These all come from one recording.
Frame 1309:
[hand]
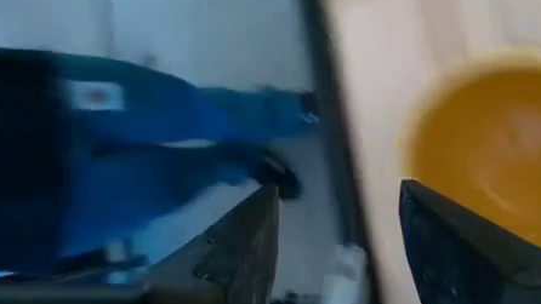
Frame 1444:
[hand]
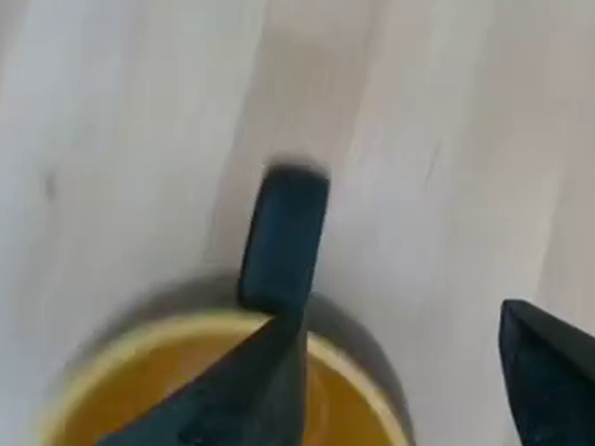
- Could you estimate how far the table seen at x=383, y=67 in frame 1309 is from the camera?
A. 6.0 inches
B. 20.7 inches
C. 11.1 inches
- C.
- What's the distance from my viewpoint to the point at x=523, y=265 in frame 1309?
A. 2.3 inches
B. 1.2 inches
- A.
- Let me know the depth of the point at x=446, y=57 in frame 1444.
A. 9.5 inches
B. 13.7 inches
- A.
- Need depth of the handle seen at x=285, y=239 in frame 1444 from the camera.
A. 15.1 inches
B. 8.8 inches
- B.
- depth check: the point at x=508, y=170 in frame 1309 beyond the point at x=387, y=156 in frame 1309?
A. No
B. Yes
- A.
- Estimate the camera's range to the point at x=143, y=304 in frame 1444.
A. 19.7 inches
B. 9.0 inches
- B.
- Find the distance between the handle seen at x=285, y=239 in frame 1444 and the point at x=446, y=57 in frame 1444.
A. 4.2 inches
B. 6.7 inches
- A.
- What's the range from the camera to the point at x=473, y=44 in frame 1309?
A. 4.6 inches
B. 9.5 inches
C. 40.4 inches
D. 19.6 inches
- B.
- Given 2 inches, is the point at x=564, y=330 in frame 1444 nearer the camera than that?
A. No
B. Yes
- A.
